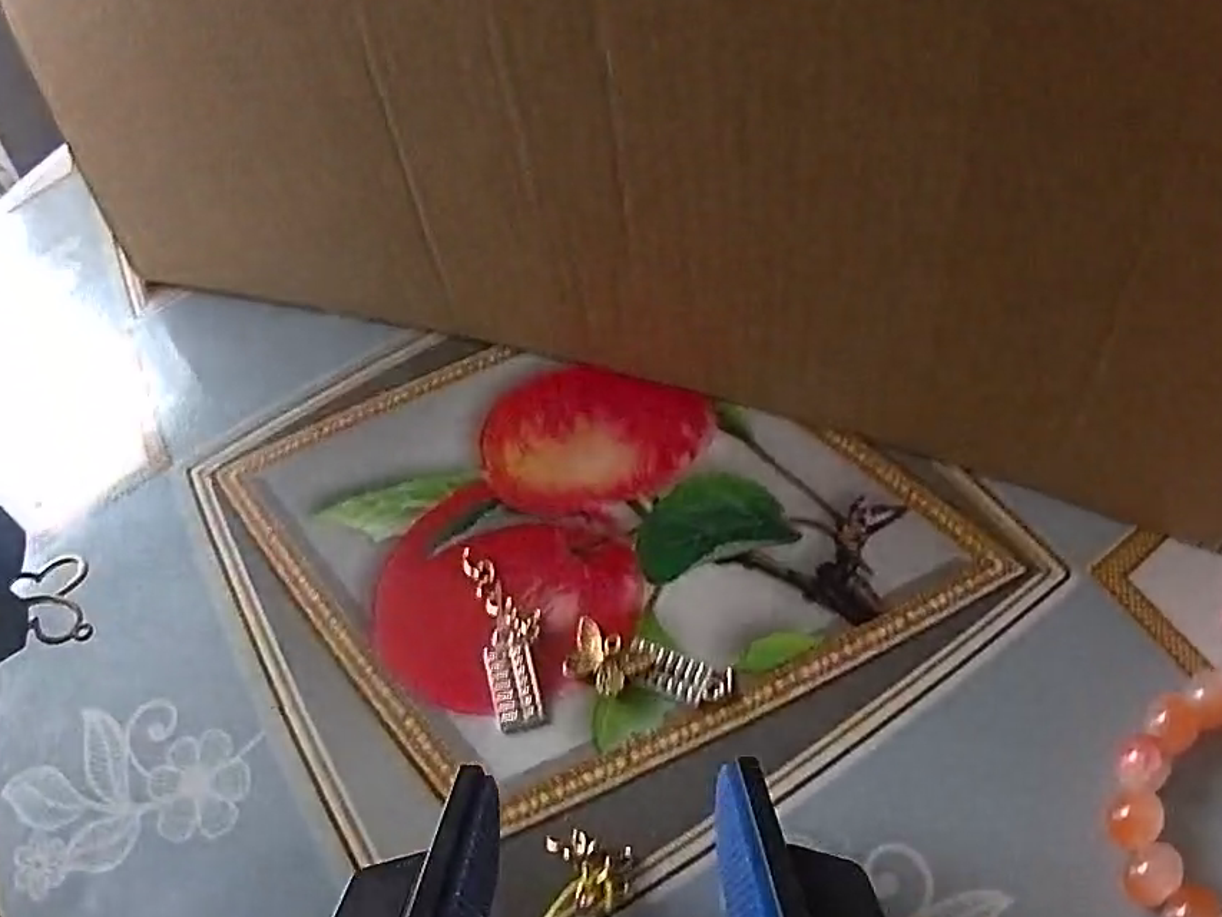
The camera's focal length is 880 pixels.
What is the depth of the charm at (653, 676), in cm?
15.0
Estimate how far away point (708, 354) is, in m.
0.166
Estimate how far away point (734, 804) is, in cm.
10.8
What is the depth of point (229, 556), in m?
0.169
